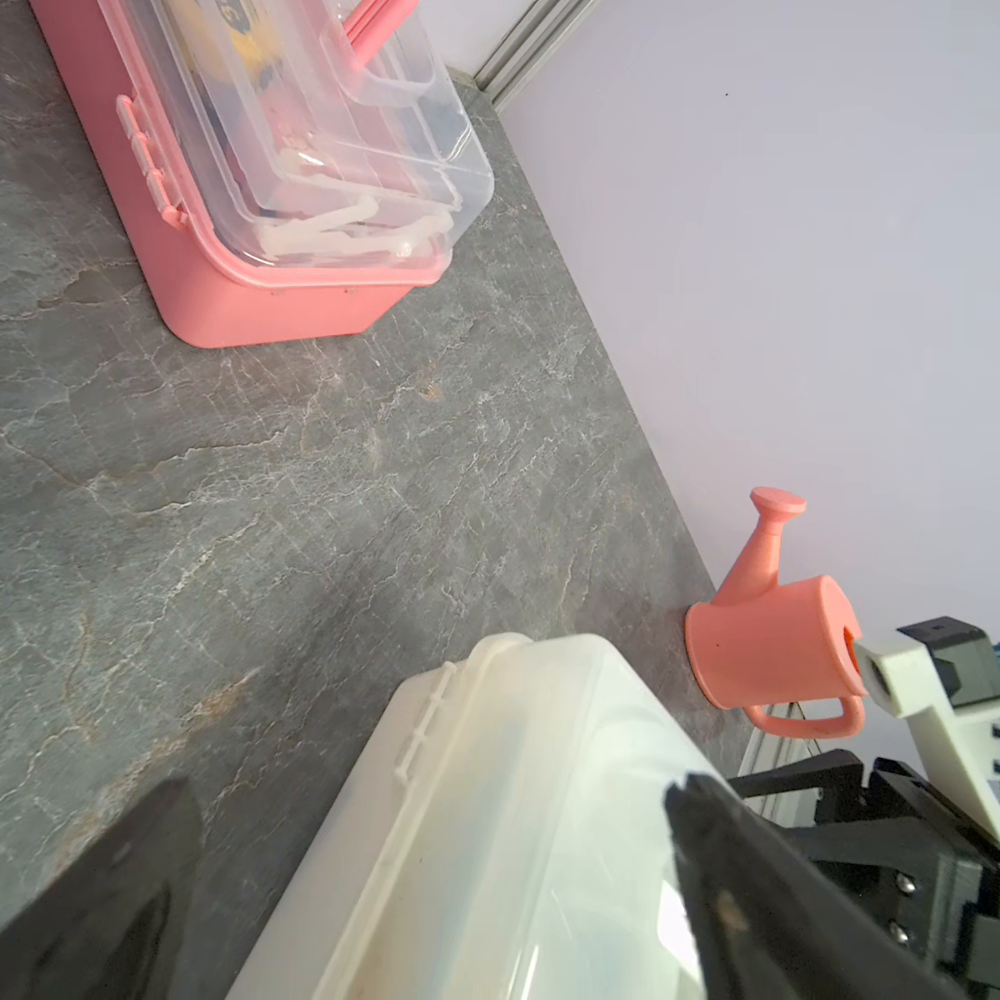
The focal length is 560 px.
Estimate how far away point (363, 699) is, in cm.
28.9
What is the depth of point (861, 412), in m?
0.548
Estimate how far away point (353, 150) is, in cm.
22.0
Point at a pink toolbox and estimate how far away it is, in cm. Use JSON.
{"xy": [287, 147], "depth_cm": 21.2}
